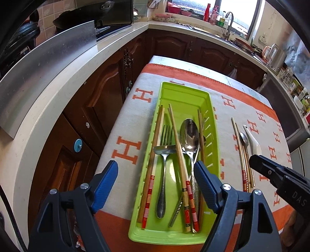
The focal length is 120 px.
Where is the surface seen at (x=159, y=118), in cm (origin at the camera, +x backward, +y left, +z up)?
(-25.1, -1.1, 2.8)

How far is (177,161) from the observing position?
0.210m

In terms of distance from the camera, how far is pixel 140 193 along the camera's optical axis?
0.458ft

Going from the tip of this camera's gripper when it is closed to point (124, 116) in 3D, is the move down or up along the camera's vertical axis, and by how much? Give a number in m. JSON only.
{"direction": "up", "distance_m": 0.067}

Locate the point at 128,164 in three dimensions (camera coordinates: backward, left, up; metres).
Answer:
(-0.200, 0.045, -0.057)

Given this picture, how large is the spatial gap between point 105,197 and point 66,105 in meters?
0.222

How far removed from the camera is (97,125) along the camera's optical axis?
0.381 m

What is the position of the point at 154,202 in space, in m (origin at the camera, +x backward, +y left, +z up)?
(-0.168, 0.000, -0.114)

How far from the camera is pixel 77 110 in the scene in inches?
9.79

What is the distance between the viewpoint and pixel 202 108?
27.1cm

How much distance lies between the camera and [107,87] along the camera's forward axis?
0.389 m

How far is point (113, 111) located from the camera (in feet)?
1.660

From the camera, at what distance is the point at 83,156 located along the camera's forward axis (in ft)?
1.001

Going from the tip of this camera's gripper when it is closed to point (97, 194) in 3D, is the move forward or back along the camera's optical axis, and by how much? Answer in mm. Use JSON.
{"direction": "back", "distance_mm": 63}

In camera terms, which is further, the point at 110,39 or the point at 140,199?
the point at 110,39

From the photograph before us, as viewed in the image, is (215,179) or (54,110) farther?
(54,110)

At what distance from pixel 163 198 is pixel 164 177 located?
0.118ft

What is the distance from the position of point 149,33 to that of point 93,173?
0.934 meters

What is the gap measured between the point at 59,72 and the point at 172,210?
0.360 m

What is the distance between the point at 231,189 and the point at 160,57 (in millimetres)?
525

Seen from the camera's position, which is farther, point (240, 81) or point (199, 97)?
point (240, 81)

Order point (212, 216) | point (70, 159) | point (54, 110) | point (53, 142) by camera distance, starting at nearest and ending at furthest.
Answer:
point (212, 216)
point (54, 110)
point (53, 142)
point (70, 159)

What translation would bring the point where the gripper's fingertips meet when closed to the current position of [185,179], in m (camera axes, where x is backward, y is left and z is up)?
(-0.047, -0.051, -0.043)

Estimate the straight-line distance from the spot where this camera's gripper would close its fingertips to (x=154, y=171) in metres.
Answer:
0.070

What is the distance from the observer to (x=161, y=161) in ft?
0.678

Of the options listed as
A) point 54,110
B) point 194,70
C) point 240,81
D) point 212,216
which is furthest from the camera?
point 240,81

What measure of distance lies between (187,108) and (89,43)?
13.56 inches
